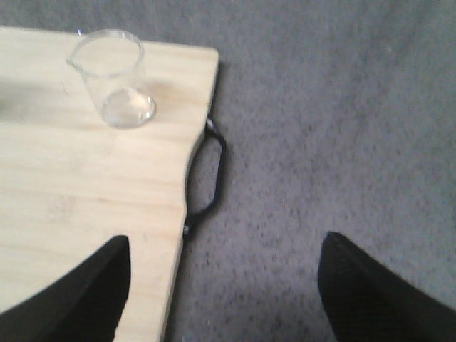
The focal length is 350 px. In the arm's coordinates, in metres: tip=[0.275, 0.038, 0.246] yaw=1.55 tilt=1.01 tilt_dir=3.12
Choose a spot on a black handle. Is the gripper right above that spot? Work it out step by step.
Black handle: at (194, 219)
Where the gripper would land: (236, 336)
Gap right in the image ~ -0.026 m
Gap up in the image ~ 0.071 m
Image right, in the arm's axes = (cos(yaw), sin(yaw)) = (cos(1.55), sin(1.55)) = (0.021, 1.000)
Image up, in the arm's axes = (-sin(yaw), cos(yaw)) = (-1.000, 0.021)
Move = gap right * image right + gap up * image up = -0.026 * (0.021, 1.000) + 0.071 * (-1.000, 0.021) = (-0.072, -0.025) m
Target = tip + move = (0.275, 0.038) + (-0.072, -0.025) = (0.203, 0.013) m
Length of the move = sqrt((-0.072)**2 + (-0.025)**2) = 0.076 m
Lined up (within 0.02 m)? 0.076 >= 0.02, so no
